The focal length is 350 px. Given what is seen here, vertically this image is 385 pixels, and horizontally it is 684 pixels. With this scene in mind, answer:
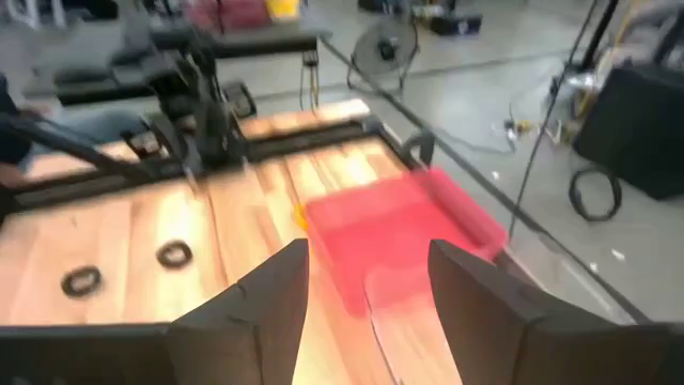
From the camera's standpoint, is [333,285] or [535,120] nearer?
[333,285]

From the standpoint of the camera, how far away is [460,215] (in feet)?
1.888

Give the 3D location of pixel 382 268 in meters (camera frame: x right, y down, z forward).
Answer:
(0.065, 0.111, 0.522)

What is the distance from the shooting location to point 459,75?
3.173 meters

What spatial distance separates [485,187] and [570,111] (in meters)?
1.254

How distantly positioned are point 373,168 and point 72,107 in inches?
29.42

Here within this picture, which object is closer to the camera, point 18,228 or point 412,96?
point 18,228

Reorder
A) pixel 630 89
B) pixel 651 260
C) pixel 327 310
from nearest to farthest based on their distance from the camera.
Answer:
pixel 327 310 < pixel 651 260 < pixel 630 89

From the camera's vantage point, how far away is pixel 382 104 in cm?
272.9

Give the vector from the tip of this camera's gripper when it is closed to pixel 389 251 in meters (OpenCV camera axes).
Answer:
(0.069, 0.071, 0.436)

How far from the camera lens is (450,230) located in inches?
22.87

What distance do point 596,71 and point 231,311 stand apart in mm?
3261

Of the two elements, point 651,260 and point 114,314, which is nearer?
point 114,314

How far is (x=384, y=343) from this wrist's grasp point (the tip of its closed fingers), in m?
0.369

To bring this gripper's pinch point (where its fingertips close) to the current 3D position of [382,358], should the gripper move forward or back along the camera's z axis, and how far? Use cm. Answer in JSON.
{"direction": "forward", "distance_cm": 31.2}

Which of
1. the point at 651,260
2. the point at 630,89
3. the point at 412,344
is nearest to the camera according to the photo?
the point at 412,344

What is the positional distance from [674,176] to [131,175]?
246.4cm

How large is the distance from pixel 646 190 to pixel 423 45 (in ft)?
8.348

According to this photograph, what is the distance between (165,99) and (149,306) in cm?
28.5

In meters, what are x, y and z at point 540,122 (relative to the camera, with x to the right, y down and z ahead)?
(1.500, -0.541, 2.554)

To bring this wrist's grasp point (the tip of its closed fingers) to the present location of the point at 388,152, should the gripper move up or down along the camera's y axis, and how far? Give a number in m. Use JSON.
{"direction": "up", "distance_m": 0.111}

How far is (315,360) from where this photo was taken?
418 millimetres

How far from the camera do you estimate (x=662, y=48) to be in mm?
2345

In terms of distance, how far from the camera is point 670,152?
5.849ft

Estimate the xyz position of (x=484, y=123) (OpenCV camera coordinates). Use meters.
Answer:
(1.076, -0.528, 2.540)

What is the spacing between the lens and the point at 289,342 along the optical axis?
7.8 cm

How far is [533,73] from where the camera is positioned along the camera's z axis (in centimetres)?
322.0
